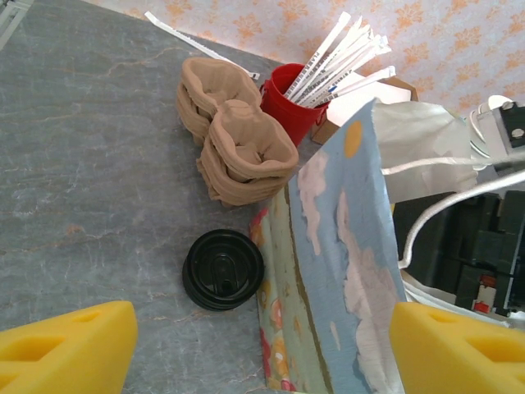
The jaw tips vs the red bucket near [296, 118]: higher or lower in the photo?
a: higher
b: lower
b
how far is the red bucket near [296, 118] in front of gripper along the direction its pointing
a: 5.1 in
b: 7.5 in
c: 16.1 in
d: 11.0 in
c
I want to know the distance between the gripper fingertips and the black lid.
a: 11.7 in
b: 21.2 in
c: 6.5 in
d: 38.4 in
a
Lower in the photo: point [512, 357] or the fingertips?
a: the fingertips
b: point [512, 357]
b
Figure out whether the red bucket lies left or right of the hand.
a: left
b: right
b
